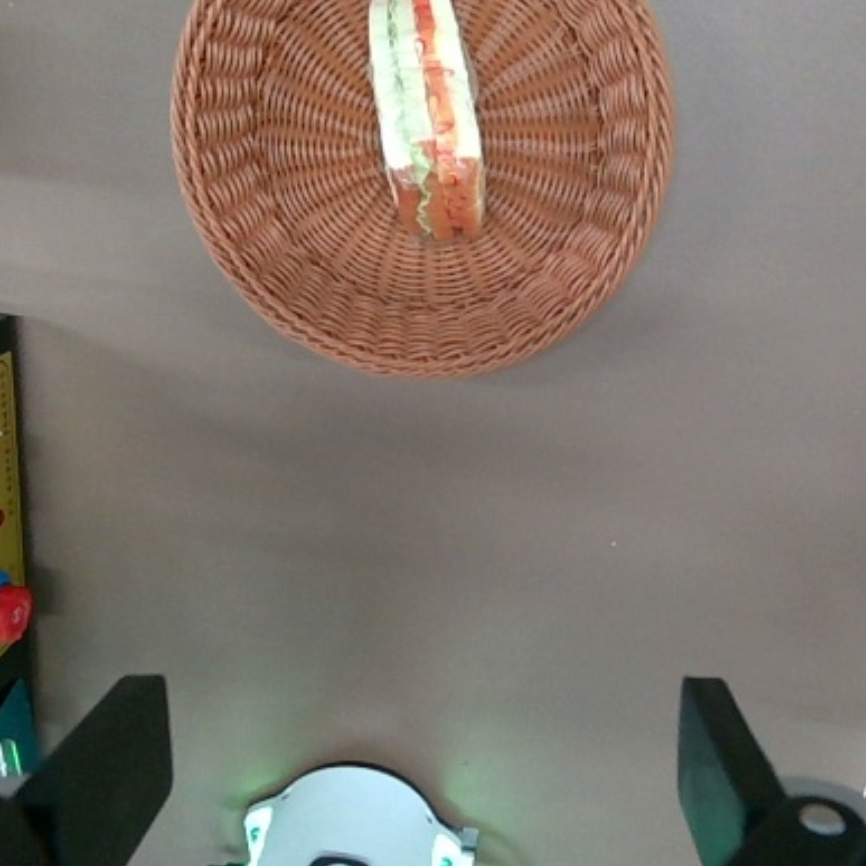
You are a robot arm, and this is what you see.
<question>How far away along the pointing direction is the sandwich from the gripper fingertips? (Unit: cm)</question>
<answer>31.8cm or so.</answer>
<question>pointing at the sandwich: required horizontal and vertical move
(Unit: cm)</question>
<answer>Approximately 2.2cm left and 16.0cm up.</answer>
